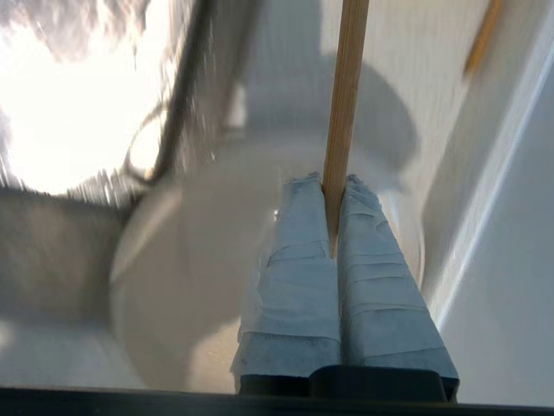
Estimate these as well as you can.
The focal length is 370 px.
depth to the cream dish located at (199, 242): 255 mm
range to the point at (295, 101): 237 mm
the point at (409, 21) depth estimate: 240 mm
